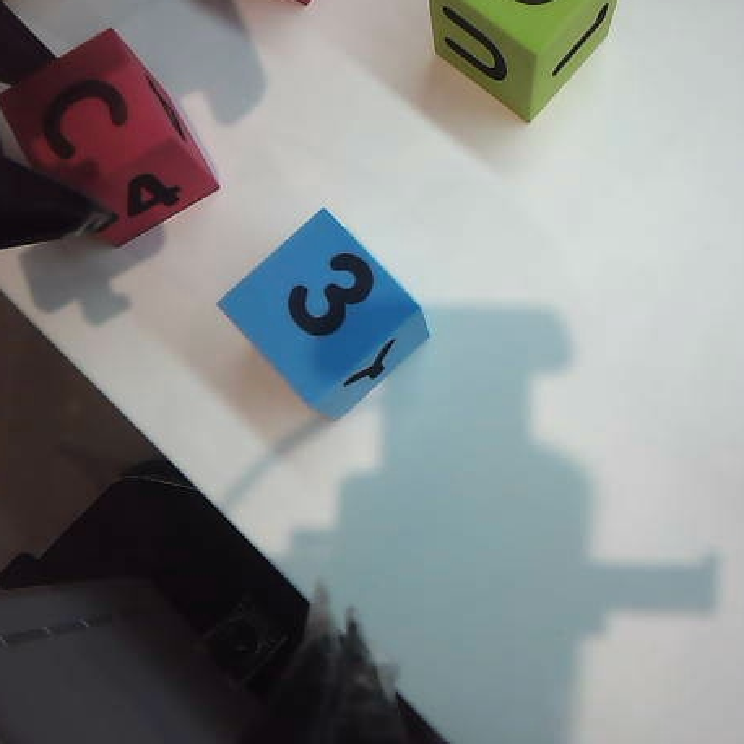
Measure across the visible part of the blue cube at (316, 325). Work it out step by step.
Physical size ~ 4.9 cm
Edge pixels: (274, 364), (381, 267)
Apparent size = sqrt((381 - 274)**2 + (364 - 267)**2) = 144 px
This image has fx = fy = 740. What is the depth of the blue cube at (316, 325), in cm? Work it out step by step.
Depth = focal length * physical size / apparent size = 740 * 4.9 / 144 = 25.2 cm
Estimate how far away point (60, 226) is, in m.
0.255
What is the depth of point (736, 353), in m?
0.283
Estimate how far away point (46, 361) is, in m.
1.134
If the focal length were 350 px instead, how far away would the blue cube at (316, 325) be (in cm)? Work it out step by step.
Depth = focal length * physical size / apparent size = 350 * 4.9 / 144 = 11.9 cm
